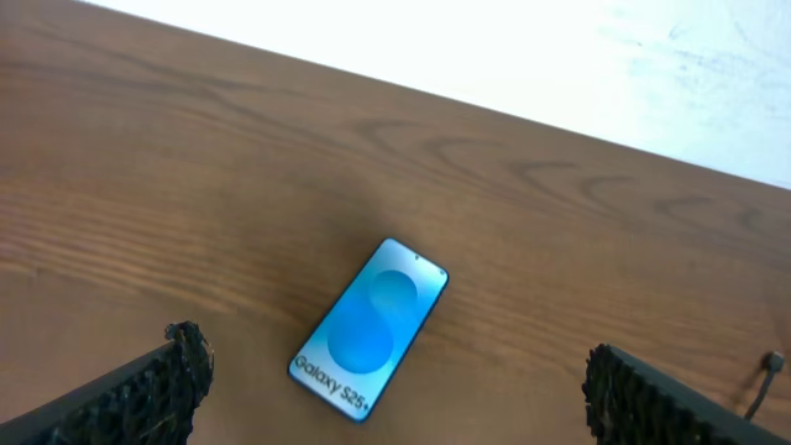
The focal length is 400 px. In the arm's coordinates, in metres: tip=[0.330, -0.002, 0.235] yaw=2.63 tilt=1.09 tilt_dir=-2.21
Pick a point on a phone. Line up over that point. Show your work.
Phone: pixel (344, 364)
Where the gripper would land: below the image
Gap right in the image: about 0.011 m
Gap up in the image: about 0.066 m
Image right, in the arm's axes = (cos(yaw), sin(yaw)) = (cos(2.63), sin(2.63)) = (-0.872, 0.490)
Image up, in the arm's axes = (-sin(yaw), cos(yaw)) = (-0.490, -0.872)
Move = gap right * image right + gap up * image up = 0.011 * (-0.872, 0.490) + 0.066 * (-0.490, -0.872) = (-0.042, -0.052) m
Goal = tip + move = (0.330, -0.002) + (-0.042, -0.052) = (0.288, -0.054) m
Length of the move = sqrt((-0.042)^2 + (-0.052)^2) = 0.067 m
Already lined up (within 0.02 m)? 0.067 >= 0.02, so no
